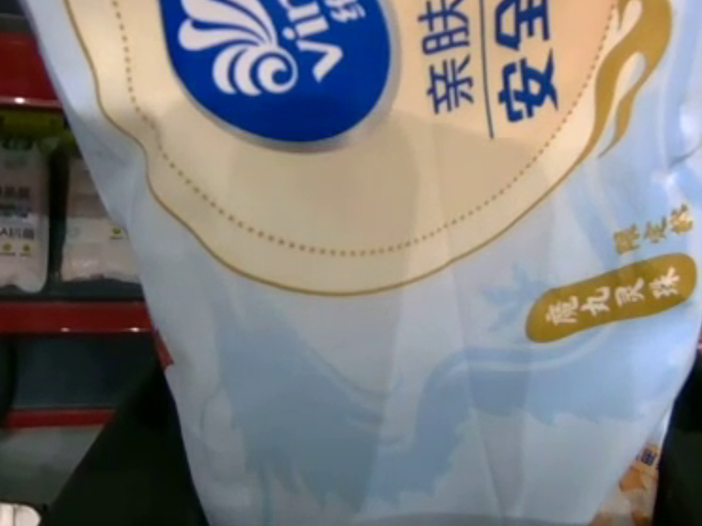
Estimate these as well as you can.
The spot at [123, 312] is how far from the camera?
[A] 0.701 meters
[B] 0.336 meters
A
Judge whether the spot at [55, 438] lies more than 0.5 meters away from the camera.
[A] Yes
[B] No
A
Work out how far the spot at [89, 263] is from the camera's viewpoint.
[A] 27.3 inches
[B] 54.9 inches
A
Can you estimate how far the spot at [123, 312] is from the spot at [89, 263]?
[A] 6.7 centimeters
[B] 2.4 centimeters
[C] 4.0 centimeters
A
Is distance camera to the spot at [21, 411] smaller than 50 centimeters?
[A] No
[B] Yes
A
